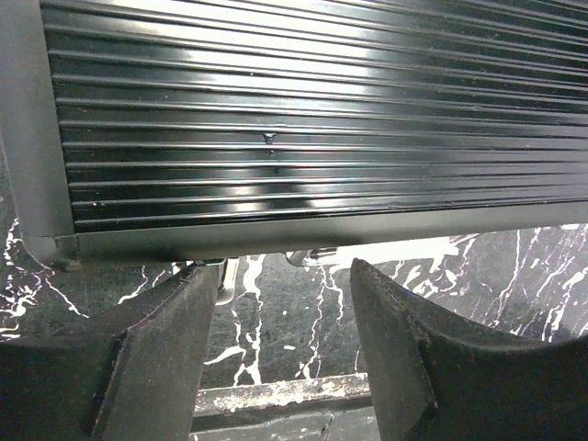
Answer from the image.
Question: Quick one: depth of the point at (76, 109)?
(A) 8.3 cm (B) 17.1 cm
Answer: (A)

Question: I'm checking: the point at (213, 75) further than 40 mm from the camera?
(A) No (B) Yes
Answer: (B)

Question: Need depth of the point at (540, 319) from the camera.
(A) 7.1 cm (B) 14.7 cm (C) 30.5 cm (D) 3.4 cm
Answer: (C)

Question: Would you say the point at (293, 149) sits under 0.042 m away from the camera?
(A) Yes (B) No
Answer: (B)

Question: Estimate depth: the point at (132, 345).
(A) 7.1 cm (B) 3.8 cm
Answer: (A)

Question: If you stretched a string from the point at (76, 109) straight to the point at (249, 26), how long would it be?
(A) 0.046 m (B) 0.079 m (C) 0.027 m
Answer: (A)

